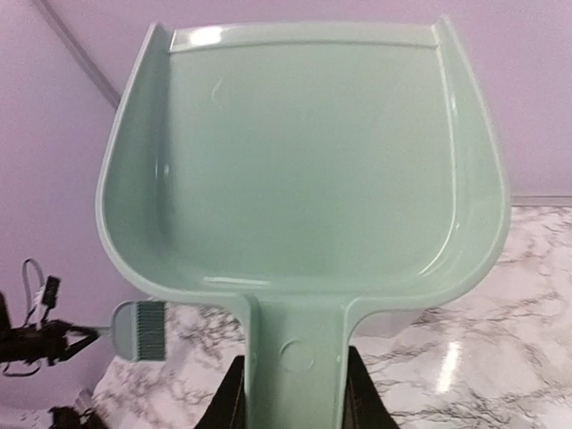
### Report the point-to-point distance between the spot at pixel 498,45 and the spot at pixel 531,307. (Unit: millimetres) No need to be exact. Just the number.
379

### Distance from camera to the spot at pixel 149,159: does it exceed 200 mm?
no

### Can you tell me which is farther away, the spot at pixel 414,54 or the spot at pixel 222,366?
spot at pixel 222,366

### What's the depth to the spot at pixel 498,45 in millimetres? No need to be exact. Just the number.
306

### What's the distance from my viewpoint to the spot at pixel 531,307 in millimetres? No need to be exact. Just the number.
337

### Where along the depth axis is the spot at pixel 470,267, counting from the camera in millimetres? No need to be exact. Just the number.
78

